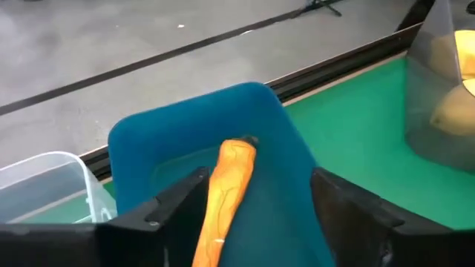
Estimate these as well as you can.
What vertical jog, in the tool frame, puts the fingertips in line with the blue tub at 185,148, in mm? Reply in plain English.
The TCP, moving up or down in the tool frame to center on the blue tub at 185,148, needs to go 38 millimeters down.
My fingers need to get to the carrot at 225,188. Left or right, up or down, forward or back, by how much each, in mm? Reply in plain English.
That's 21 millimeters to the left, 51 millimeters down and 73 millimeters forward.
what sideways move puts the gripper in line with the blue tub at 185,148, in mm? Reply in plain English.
Looks like 64 millimeters to the left.
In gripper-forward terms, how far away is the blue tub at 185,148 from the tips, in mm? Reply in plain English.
125 millimeters or so.
